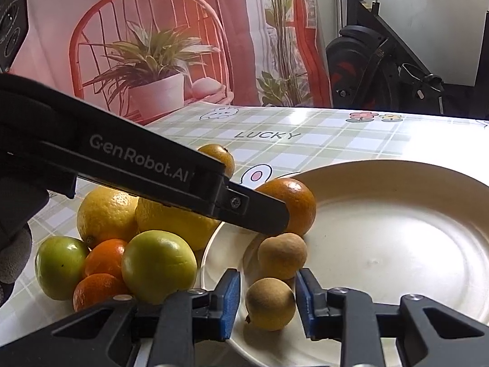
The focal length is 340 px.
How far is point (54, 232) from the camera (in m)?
0.32
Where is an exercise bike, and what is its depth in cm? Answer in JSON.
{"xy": [374, 71], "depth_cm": 111.2}
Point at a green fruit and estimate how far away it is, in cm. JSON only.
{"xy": [60, 256], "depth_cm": 20.2}
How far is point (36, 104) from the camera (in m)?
0.07
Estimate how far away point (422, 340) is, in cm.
6.6
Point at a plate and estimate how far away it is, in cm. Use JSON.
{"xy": [397, 228], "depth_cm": 22.1}
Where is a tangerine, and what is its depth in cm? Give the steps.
Position in the image: (291, 191)
Edge pixels: (275, 178), (309, 228)
Size in the image = √((309 − 275)² + (228 − 178)²) = 60 px
Physical size ≈ 3.9 cm
Distance from the camera = focal length × physical size / size in the image = 340 × 3.9 / 60 = 22.1 cm
